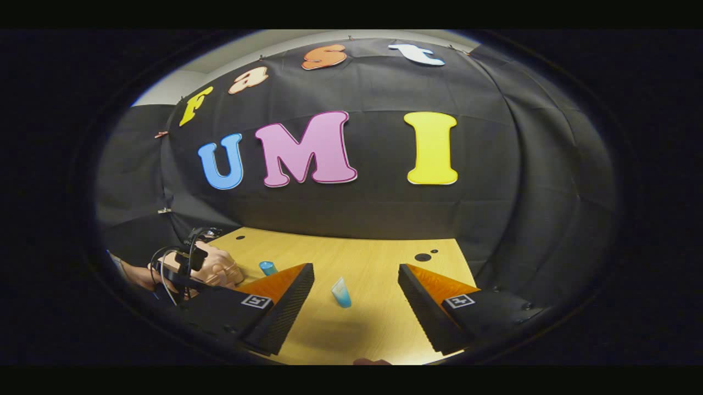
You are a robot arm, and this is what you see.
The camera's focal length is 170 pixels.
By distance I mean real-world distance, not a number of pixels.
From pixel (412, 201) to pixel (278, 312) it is 0.551 meters.
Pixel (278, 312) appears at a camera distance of 0.065 meters.
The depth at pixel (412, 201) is 0.548 meters.
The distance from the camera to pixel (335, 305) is 0.346 meters.
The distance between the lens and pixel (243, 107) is 0.446 meters.
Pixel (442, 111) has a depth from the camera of 0.368 meters.
